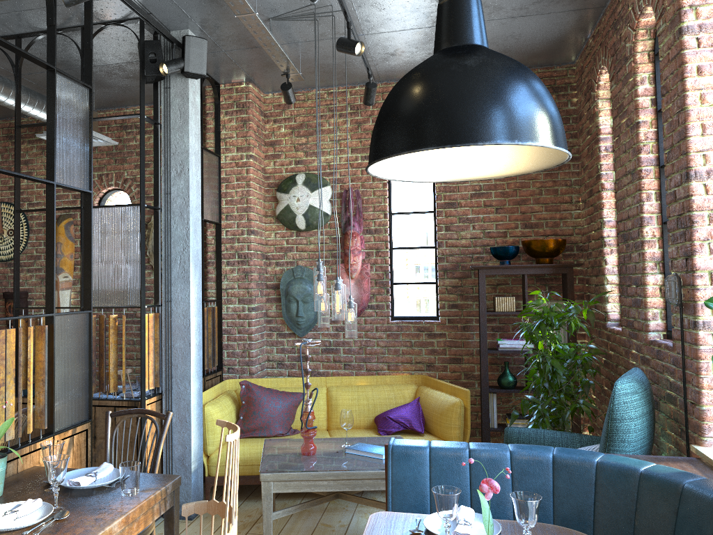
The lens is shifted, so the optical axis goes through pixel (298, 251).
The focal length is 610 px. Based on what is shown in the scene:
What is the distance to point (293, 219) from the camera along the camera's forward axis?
545cm

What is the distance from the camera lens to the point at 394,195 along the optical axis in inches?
216

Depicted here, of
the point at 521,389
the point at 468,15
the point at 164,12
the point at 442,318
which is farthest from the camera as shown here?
the point at 442,318

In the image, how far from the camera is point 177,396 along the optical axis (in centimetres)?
413

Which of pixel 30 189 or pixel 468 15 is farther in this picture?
pixel 30 189

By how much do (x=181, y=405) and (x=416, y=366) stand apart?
6.93 ft

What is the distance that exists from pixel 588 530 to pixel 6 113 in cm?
611

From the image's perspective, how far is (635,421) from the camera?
9.05 ft

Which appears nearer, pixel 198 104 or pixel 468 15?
pixel 468 15

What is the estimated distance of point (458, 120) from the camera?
55.7 inches

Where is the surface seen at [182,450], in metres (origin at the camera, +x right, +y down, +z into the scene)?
(-0.77, 1.33, 4.10)

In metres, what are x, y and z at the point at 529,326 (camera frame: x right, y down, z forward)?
(1.49, 0.48, 3.94)

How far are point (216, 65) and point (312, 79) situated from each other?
88cm

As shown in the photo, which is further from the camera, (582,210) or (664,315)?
(582,210)

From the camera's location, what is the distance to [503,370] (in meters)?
5.06

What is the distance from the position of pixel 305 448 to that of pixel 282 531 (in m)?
0.59

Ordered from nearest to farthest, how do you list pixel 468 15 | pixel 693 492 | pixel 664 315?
pixel 468 15 < pixel 693 492 < pixel 664 315

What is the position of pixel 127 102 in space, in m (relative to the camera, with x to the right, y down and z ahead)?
(-1.64, -1.43, 5.90)

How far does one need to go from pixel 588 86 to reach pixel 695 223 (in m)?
2.21

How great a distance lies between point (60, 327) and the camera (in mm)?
3149

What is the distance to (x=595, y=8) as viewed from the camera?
403 centimetres

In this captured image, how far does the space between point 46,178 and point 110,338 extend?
1.27m

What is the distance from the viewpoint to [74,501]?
2.39 meters
